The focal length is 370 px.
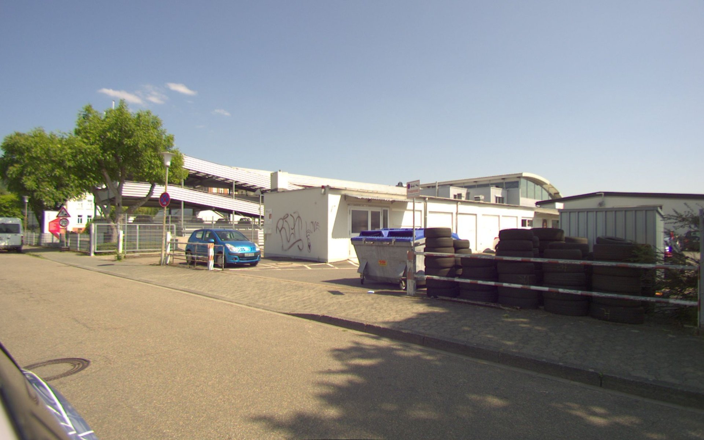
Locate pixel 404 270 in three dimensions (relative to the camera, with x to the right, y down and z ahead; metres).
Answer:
(1.33, 1.16, 8.41)

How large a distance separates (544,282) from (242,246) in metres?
10.4

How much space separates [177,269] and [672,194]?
138 feet

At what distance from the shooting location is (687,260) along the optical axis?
5238 mm

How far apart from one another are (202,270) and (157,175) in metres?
16.2

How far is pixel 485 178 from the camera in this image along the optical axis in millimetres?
61665

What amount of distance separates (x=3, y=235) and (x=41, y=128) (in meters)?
7.34

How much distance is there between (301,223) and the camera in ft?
57.2

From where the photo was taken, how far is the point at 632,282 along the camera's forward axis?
5360mm

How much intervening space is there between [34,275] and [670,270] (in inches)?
683

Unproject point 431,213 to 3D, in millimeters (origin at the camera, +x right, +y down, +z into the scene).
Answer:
(4796, -312, 20555)

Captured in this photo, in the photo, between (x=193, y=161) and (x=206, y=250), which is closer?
(x=206, y=250)

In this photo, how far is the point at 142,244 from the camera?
23834mm

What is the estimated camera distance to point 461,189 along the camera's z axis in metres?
58.2

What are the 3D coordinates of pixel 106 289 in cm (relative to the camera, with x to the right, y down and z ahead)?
(-626, 180, 952)

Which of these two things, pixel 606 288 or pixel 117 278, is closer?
pixel 606 288

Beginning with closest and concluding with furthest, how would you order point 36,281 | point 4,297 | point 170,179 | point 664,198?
point 4,297, point 36,281, point 170,179, point 664,198

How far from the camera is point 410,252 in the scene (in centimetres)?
830

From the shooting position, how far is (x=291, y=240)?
18057 millimetres

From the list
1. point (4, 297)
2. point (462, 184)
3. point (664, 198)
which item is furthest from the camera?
point (462, 184)

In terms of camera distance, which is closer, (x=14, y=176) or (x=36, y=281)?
(x=36, y=281)

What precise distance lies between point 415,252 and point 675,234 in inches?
166

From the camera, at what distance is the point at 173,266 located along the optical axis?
568 inches
